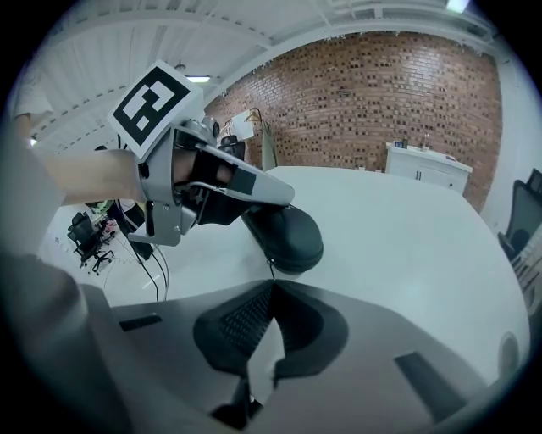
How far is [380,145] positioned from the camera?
1261 millimetres

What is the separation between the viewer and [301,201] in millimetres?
298

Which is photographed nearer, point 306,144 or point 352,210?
point 352,210

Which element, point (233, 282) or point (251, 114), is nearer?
point (233, 282)

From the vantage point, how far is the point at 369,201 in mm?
245

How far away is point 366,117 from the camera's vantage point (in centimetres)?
118.5

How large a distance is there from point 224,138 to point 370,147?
214.8 cm

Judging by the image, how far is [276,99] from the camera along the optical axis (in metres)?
1.736

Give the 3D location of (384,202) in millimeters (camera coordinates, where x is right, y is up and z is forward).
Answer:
(244, 36, 231)

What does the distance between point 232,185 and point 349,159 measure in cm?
209.5

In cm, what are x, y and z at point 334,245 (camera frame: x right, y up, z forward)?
(8.6, -3.8, 17.0)

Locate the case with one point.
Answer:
(288, 234)

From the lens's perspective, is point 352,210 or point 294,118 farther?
point 294,118

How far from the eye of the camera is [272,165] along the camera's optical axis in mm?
2076

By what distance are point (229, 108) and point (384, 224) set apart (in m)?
3.593

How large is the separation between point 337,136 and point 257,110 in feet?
4.322

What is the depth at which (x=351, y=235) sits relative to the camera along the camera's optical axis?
0.586ft

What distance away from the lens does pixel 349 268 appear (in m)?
0.136
